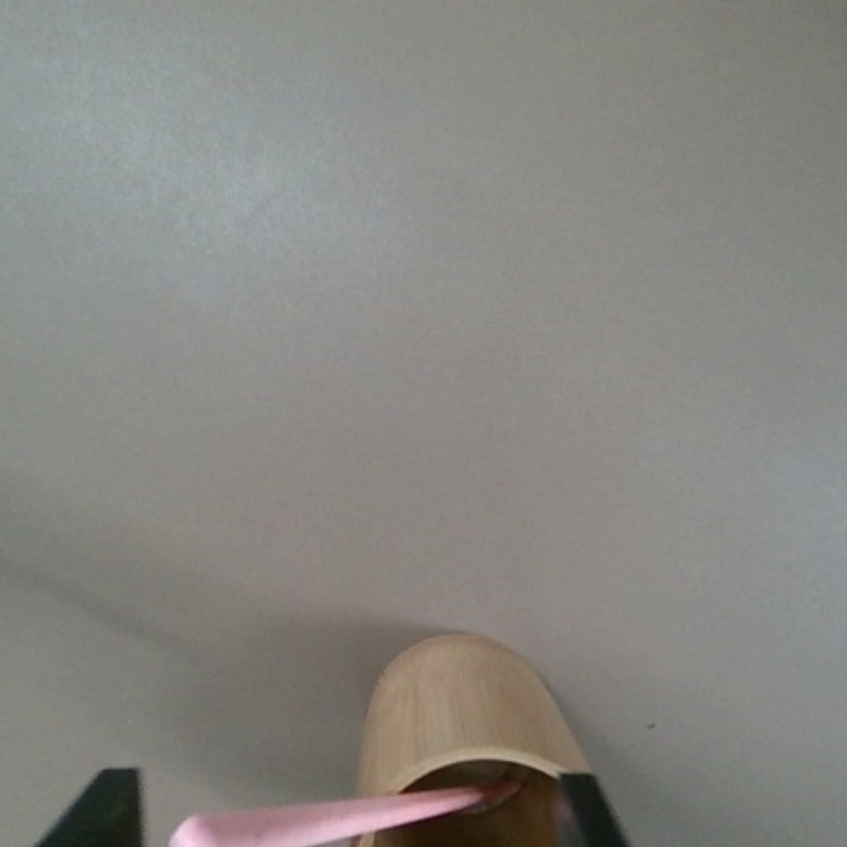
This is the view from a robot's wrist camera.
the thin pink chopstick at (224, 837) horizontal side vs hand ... Left
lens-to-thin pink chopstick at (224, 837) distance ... 13.6 centimeters
